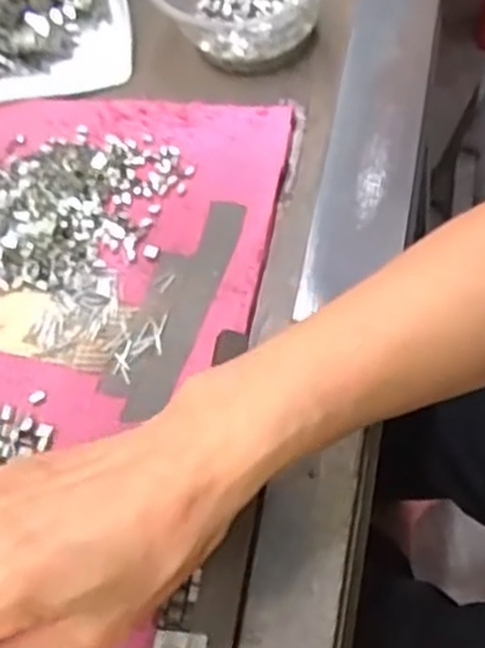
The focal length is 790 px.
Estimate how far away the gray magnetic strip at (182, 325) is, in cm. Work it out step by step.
Endpoints: (221, 201), (125, 423)
Physical span ≈ 11.8 cm
Span in the image = √((221 - 125)² + (423 - 201)²) = 242 px
Depth = focal length × physical span / span in the image = 790 × 11.8 / 242 = 38.5 cm
